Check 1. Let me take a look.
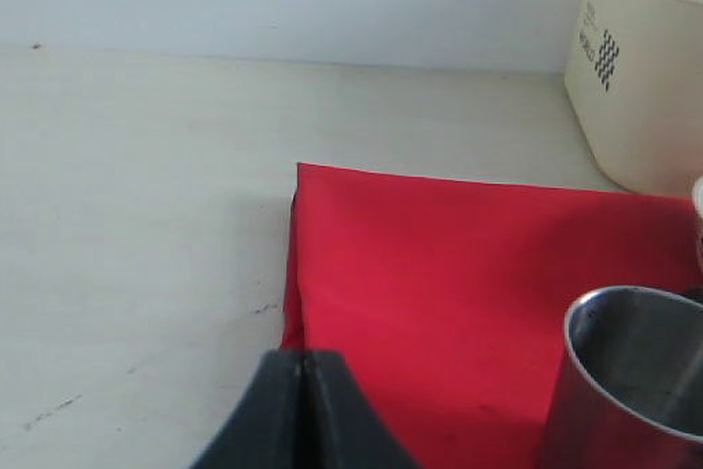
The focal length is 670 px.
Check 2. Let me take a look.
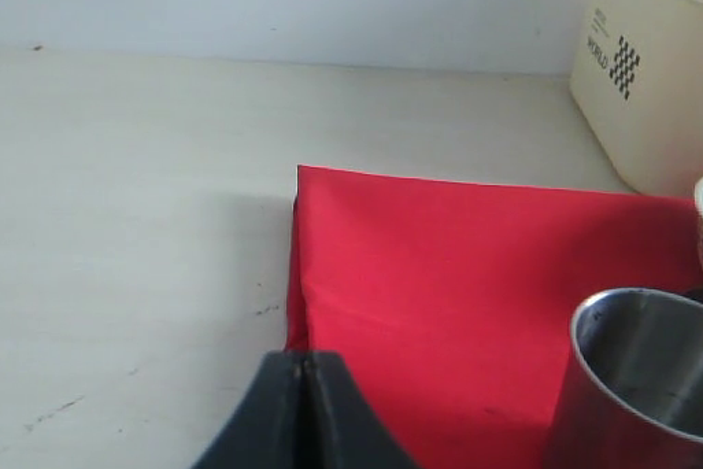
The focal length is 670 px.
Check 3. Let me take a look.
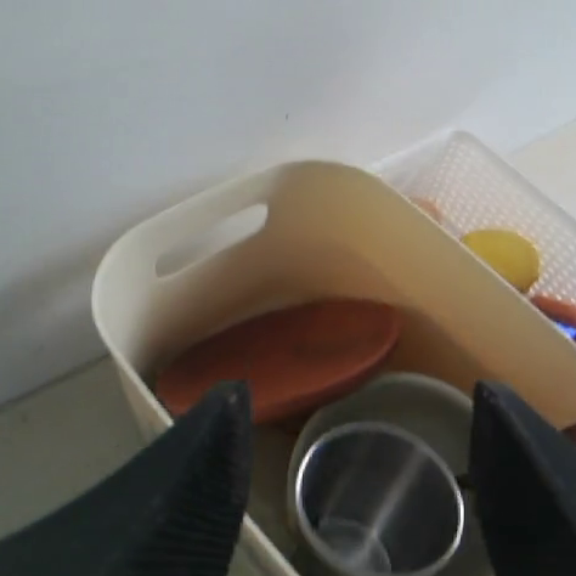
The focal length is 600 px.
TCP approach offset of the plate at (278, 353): 217mm.
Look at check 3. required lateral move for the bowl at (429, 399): Right.
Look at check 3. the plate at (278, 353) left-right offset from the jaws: Left by 51mm.
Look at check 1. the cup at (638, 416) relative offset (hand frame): Right by 113mm, down by 71mm and forward by 92mm.
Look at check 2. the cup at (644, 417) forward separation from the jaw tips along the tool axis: 92mm.
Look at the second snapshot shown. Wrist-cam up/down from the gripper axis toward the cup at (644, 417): Down.
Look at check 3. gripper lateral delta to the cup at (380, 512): Right by 10mm.
